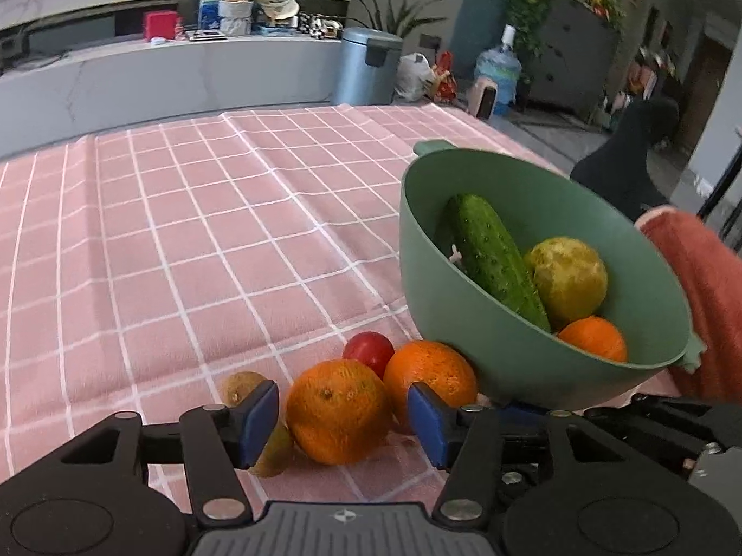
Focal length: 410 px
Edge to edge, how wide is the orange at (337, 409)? About 4.4 cm.
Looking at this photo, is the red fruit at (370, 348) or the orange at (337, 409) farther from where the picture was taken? The red fruit, it's more distant.
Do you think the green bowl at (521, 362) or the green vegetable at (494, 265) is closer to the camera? That would be the green bowl.
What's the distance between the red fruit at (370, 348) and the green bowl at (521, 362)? Approximately 7.6 cm.
